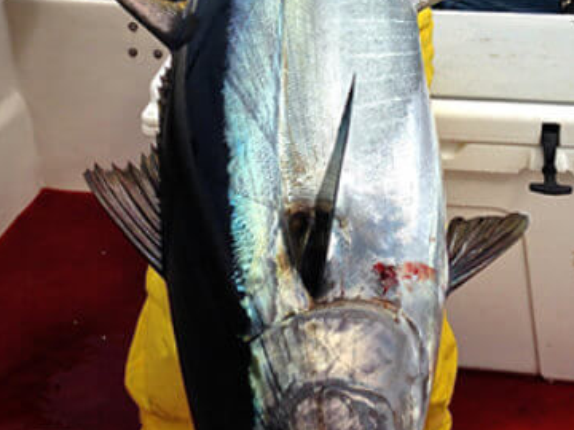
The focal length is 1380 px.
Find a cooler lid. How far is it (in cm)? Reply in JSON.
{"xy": [533, 82], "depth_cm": 230.5}
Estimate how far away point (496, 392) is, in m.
2.451
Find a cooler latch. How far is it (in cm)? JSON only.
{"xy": [550, 161], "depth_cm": 219.1}
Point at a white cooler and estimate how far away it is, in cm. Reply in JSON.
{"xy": [570, 203], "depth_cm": 225.5}
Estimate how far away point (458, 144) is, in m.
2.237
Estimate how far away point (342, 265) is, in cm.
151.7
